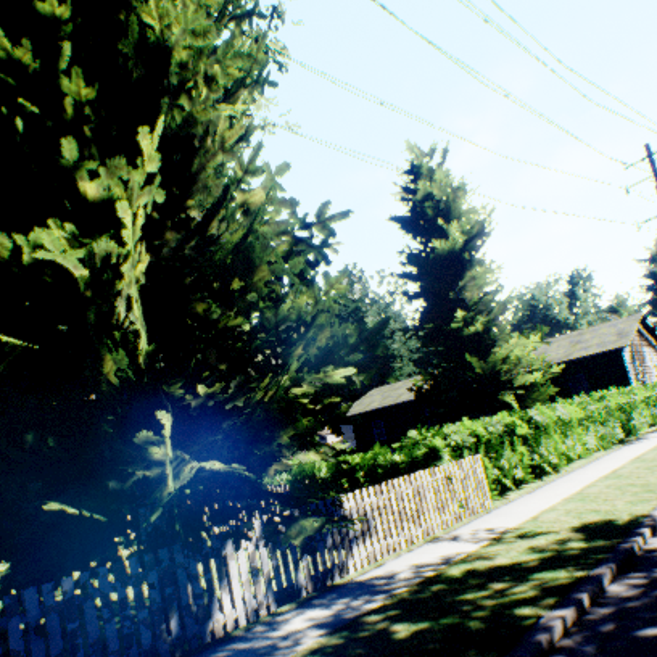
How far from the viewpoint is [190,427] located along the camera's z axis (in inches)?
237

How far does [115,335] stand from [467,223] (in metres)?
30.5

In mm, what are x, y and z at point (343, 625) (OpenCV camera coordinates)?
(172, 3383, 5523)

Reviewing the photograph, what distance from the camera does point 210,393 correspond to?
574cm

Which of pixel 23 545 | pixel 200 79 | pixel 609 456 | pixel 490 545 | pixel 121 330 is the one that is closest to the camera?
pixel 121 330

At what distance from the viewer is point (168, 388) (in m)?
5.47

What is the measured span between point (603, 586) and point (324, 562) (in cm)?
364

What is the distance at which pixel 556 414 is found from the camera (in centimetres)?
1755

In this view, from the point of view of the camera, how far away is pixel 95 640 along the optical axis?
482 centimetres

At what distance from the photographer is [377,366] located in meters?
6.75

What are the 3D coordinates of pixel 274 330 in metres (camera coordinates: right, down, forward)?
(-0.69, 0.06, 6.36)

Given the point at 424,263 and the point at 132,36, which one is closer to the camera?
the point at 132,36

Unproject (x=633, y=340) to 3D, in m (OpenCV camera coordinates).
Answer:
(18.91, 1.10, 35.12)

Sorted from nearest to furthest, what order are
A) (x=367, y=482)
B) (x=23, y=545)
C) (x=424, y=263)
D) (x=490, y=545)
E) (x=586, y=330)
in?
(x=23, y=545), (x=490, y=545), (x=367, y=482), (x=424, y=263), (x=586, y=330)

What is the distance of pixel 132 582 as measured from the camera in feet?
17.4

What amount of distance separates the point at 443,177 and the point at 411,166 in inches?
116

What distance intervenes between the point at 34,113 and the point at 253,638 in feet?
21.5

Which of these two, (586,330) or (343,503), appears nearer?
(343,503)

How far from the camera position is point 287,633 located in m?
5.54

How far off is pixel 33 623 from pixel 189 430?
2.56 m

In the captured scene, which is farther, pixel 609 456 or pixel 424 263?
pixel 424 263

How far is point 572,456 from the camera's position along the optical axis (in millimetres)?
17276

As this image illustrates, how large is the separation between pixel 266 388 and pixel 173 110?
3.92 meters
